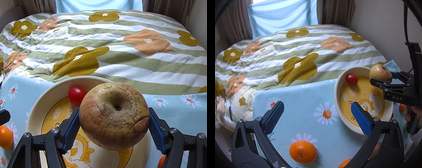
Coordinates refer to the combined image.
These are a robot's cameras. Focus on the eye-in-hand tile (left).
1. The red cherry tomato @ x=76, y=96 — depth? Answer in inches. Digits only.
6.7
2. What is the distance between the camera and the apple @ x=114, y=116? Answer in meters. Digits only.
0.081
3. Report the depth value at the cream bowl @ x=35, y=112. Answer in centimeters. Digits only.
15.8
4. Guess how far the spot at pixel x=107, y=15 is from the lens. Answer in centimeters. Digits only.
74.5
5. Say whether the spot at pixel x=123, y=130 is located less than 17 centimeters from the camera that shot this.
Yes.
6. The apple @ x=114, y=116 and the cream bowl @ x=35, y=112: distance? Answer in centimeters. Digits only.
15.6
